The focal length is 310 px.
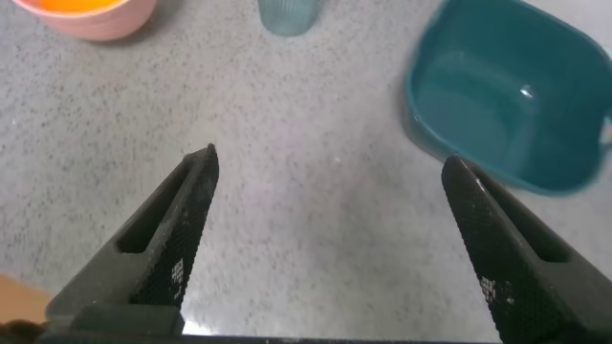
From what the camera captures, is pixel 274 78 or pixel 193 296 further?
pixel 274 78

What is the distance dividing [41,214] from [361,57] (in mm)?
398

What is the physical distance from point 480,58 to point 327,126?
0.222m

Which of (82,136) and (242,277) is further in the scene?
(82,136)

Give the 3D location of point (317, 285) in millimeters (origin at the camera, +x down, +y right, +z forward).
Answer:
(111, 14, 313)

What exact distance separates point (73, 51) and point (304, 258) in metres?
0.360

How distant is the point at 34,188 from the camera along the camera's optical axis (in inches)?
12.28

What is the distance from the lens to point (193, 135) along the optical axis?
0.346m

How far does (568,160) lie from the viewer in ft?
1.059

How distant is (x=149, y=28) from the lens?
382 millimetres

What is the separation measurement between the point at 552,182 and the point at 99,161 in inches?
18.57

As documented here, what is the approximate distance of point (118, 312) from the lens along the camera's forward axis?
63 millimetres

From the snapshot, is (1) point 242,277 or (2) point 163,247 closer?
(2) point 163,247

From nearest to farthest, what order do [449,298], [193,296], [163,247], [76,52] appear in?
[163,247], [193,296], [449,298], [76,52]

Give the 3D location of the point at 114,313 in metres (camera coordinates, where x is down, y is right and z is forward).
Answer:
(0.028, -0.039, 0.063)

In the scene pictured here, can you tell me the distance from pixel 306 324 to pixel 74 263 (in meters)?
0.232

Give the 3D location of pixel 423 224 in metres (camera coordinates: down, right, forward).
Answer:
(0.054, 0.132, 0.343)

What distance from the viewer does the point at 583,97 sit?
34.1 centimetres

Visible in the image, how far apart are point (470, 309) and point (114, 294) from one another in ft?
1.153

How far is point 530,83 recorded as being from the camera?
0.384 m

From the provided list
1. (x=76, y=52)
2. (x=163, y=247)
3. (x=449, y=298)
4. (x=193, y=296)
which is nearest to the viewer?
(x=163, y=247)

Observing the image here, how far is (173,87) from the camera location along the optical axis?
14.22 inches

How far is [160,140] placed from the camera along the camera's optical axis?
341 millimetres
